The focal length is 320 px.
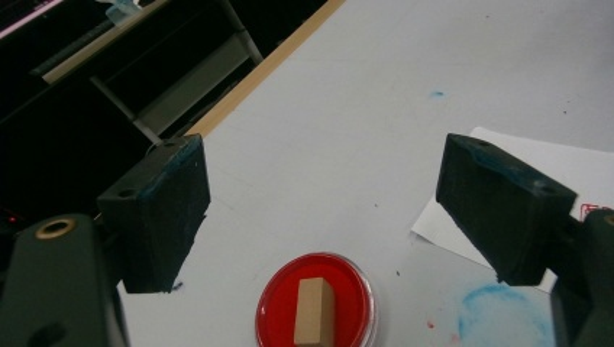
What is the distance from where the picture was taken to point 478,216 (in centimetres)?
8.9

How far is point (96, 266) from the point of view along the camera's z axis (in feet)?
0.183

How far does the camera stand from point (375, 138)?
0.291 metres

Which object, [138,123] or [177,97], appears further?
[177,97]

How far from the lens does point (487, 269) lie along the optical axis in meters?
0.182

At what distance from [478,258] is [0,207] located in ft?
6.464

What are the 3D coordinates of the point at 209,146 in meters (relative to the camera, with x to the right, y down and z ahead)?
(-0.128, -0.036, 0.412)

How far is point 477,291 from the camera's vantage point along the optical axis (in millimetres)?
177

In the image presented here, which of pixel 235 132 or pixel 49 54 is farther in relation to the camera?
pixel 49 54

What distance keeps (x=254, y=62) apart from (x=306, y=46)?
58.67 inches

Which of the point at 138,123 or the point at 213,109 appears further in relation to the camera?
the point at 138,123

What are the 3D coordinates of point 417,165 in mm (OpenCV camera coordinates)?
(88, -7, 251)

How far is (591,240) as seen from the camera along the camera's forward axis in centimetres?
6.2

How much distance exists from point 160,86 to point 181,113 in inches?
6.82

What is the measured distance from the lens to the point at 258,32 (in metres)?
1.861

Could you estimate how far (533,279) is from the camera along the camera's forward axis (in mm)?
76

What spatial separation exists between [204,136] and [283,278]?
0.921ft

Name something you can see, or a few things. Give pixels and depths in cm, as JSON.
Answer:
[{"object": "wooden stamp", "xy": [313, 311], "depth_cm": 17.0}]
